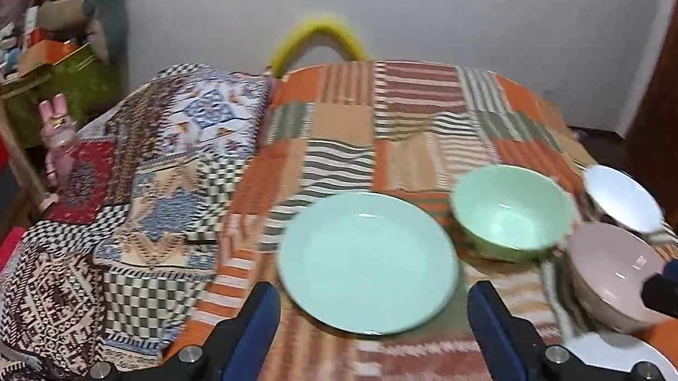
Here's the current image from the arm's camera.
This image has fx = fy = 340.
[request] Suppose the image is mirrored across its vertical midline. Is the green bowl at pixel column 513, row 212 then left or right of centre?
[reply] Left
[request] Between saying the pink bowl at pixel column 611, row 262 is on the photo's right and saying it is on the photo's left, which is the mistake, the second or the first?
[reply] The second
